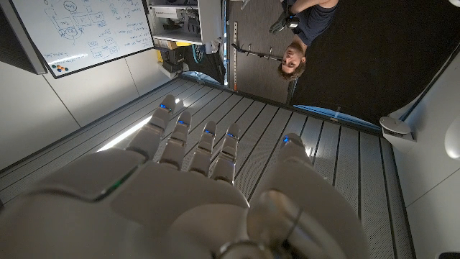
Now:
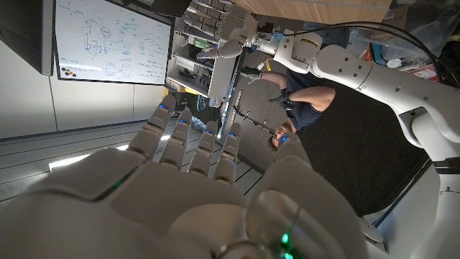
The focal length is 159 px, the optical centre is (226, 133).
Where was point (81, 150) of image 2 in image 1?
[108, 137]
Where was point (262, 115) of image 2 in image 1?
[266, 42]
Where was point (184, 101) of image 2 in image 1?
[180, 57]
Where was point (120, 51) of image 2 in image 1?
[95, 24]
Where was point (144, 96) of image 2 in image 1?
[139, 67]
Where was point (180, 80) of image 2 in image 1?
[168, 35]
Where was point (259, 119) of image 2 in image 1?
[263, 49]
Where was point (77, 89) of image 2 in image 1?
[76, 81]
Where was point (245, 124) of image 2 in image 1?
[250, 60]
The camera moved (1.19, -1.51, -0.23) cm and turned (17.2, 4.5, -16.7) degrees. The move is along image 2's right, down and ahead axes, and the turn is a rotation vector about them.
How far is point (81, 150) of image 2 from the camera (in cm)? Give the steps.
Match in image 1: (108, 137)
Lens distortion: small
With the camera's turn undone = (108, 137) rotated by (-17.2, -4.5, 16.7) degrees = (82, 148)
Parallax in y = 148 − 150 = -2 px, too small to triangulate
Estimated depth ≈ 177.1 cm
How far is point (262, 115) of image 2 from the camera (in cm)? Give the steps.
Match in image 1: (266, 42)
Lens distortion: small, but non-square pixels can throw off triangulation
Estimated depth ≈ 223.7 cm
